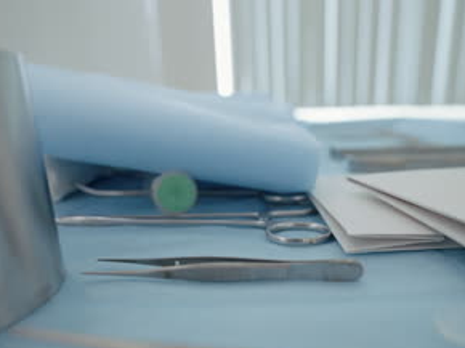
- Check the length of the scissor handle ring seen at (297, 225). Reply in plain English.
- It's about 34 millimetres long.
- Check the length of the surgical tweezers seen at (241, 270). Reply in plain English.
- It's about 113 millimetres long.
- How far into the scene is the blue folded cloth seen at (170, 132), counting from the camera? Reply in plain English.
- Somewhere near 256 millimetres.
- the depth at the surgical tweezers seen at (241, 270)? Reply in plain English.
- About 184 millimetres.
